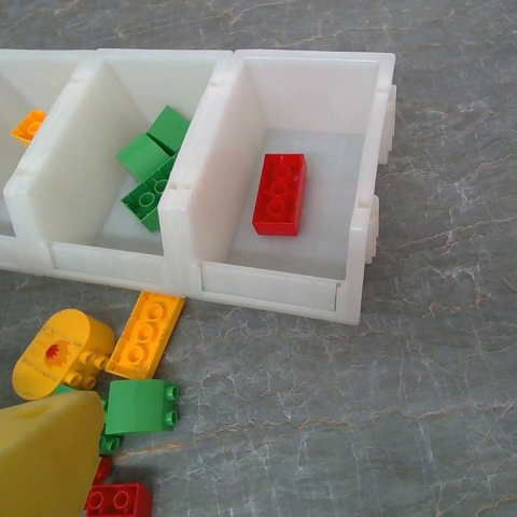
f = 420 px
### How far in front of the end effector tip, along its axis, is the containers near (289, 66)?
27.0 cm in the pointing direction.

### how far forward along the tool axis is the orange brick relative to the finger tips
30.8 cm from the fingertips.

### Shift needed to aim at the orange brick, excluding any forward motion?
25.0 cm left and 1.5 cm up in the gripper's own frame.

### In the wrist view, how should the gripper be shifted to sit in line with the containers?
1.9 cm left and 6.2 cm up in the gripper's own frame.

